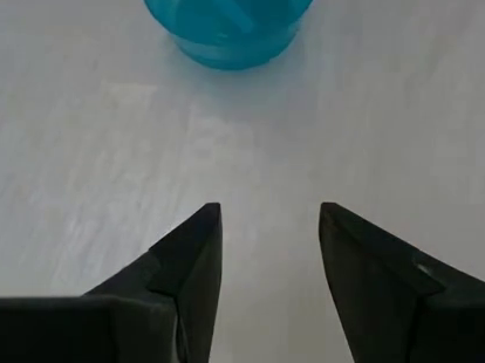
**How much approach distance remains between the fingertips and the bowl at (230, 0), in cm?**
22.8

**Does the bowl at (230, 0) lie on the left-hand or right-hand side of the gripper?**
left

